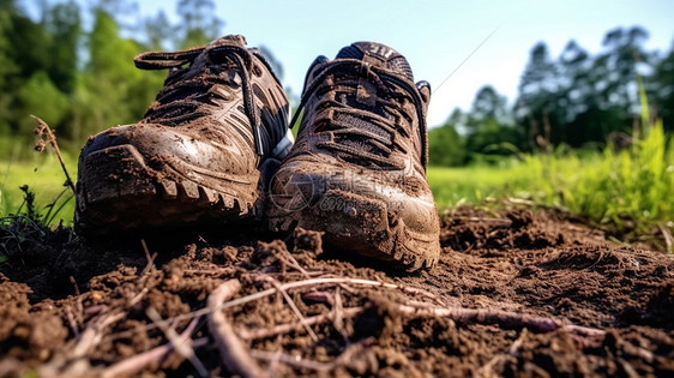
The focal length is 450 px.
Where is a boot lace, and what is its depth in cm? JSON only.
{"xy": [362, 119], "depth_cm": 33.5}
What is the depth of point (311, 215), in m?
0.255
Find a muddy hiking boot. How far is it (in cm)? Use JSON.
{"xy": [361, 160], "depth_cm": 30.0}
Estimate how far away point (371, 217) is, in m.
0.251
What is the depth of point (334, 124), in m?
0.328
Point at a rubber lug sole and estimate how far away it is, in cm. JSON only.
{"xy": [149, 197], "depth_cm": 23.6}
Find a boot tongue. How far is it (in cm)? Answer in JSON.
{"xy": [378, 57], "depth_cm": 37.7}
